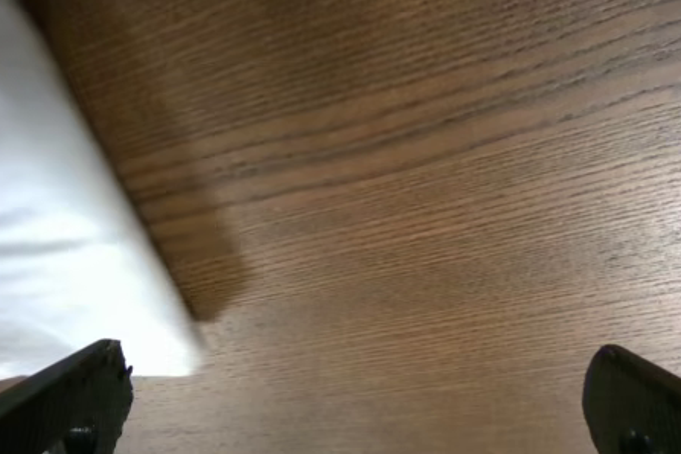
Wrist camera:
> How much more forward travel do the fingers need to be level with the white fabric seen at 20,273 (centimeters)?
11.0
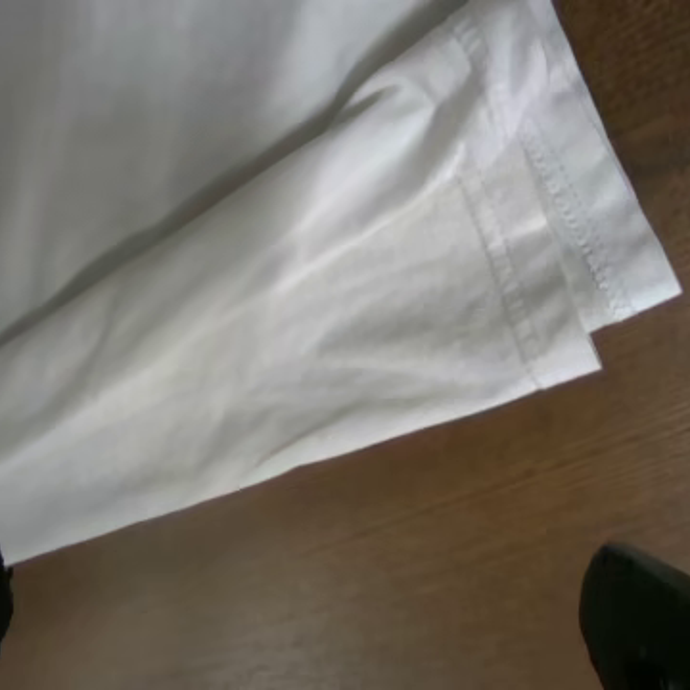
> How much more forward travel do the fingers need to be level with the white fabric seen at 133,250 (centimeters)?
17.2
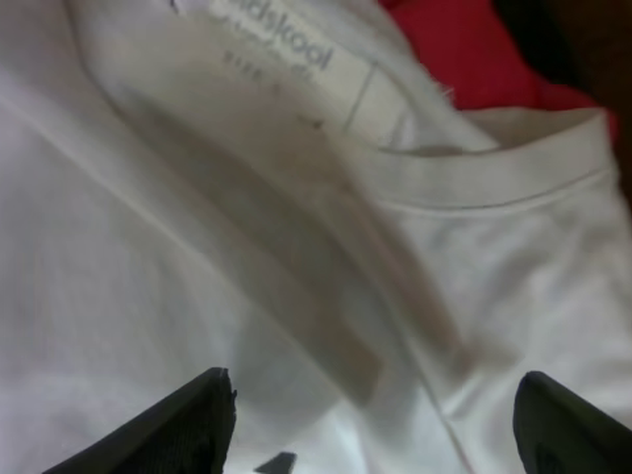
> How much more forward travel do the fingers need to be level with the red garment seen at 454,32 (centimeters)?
8.5
